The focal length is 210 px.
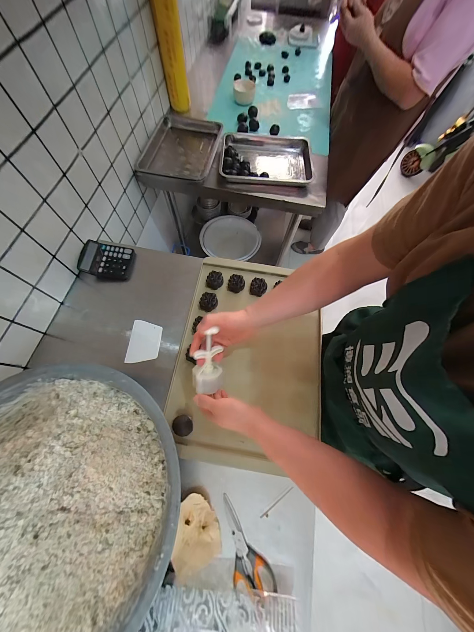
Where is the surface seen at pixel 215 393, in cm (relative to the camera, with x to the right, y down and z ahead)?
(-4.8, 17.6, 48.7)

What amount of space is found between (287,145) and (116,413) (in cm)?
106.1

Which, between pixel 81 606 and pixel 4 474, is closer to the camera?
pixel 81 606

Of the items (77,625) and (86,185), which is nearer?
(77,625)

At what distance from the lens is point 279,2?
2.171 feet

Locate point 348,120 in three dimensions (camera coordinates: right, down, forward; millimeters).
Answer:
(398, -697, 766)

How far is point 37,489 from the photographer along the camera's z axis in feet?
1.294

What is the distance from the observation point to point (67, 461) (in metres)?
0.420

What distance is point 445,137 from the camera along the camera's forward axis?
4.596 ft

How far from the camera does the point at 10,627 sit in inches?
13.70

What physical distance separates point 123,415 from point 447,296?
22.65 inches

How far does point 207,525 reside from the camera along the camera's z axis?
0.456 metres

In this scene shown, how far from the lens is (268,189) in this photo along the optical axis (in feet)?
2.695

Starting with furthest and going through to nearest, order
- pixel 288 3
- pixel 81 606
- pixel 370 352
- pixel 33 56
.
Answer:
1. pixel 288 3
2. pixel 33 56
3. pixel 81 606
4. pixel 370 352

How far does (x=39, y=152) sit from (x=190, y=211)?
2.962 feet

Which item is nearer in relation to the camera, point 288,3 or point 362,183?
point 288,3

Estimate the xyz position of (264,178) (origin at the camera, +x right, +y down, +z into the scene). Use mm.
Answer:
(102, -512, 799)

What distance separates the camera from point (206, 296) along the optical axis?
25.48 inches

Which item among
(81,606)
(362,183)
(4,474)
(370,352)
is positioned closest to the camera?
(370,352)

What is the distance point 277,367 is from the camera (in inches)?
23.44

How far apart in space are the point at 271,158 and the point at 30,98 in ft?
2.341

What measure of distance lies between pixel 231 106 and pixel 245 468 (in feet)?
4.061

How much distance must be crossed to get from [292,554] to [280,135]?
1255 millimetres
